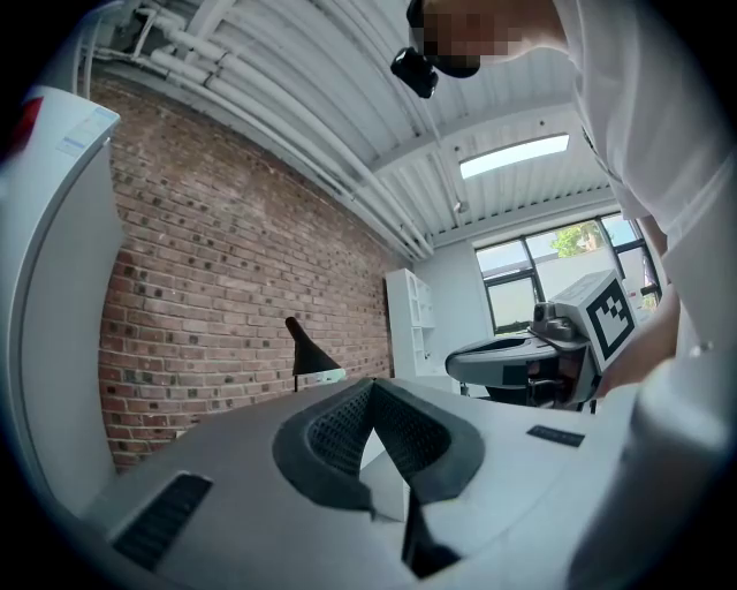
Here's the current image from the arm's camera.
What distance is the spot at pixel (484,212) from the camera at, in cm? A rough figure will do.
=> About 251 cm
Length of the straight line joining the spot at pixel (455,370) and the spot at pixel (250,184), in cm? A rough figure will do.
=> About 137 cm
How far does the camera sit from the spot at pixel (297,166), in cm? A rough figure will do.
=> About 128 cm
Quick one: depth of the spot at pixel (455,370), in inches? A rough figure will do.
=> About 6 in
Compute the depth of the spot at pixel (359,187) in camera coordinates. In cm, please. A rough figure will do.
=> About 152 cm
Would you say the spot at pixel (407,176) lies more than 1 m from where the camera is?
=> Yes
